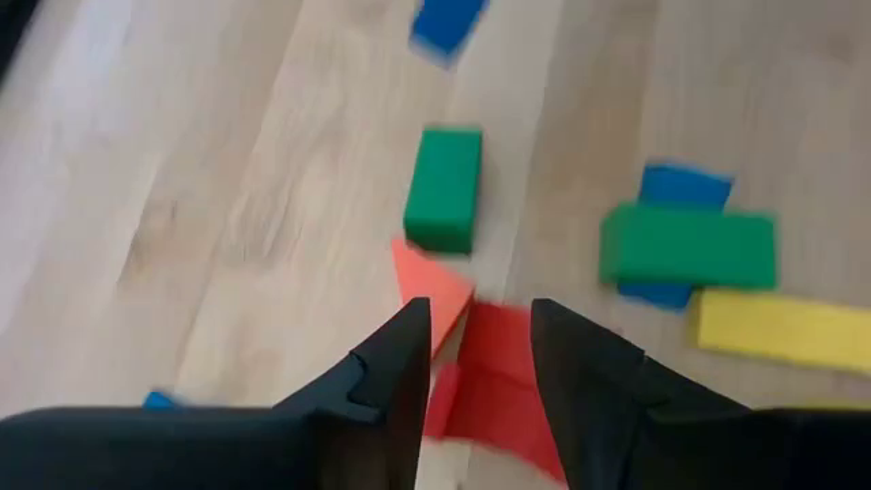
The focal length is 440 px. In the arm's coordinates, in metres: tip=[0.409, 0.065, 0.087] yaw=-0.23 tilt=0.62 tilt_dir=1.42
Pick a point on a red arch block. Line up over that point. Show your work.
Red arch block: pixel (493, 388)
Where the gripper would land: (474, 345)
Offset right in the image ~ 0.008 m
Offset up in the image ~ -0.018 m
Image right, in the arm's axes = (cos(yaw), sin(yaw)) = (cos(-0.23), sin(-0.23)) = (0.974, -0.228)
Image up, in the arm's axes = (-sin(yaw), cos(yaw)) = (0.228, 0.974)
Move = offset right * image right + offset up * image up = 0.008 * (0.974, -0.228) + (-0.018) * (0.228, 0.974) = (0.004, -0.019) m
New position = tip + move = (0.409, 0.065) + (0.004, -0.019) = (0.413, 0.046) m
Distance to move = sqrt(0.004**2 + (-0.019)**2) = 0.019 m
Lined up before the move (within 0.02 m)? 0.019 < 0.02, so yes
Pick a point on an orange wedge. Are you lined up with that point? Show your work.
Orange wedge: pixel (433, 285)
Where the gripper would land: (474, 345)
Offset right in the image ~ -0.015 m
Offset up in the image ~ 0.022 m
Image right, in the arm's axes = (cos(yaw), sin(yaw)) = (cos(-0.23), sin(-0.23)) = (0.974, -0.228)
Image up, in the arm's axes = (-sin(yaw), cos(yaw)) = (0.228, 0.974)
Move = offset right * image right + offset up * image up = -0.015 * (0.974, -0.228) + 0.022 * (0.228, 0.974) = (-0.010, 0.025) m
New position = tip + move = (0.409, 0.065) + (-0.010, 0.025) = (0.399, 0.090) m
Distance to move = sqrt((-0.010)**2 + 0.025**2) = 0.027 m
Lined up (within 0.02 m)? 0.027 >= 0.02, so no
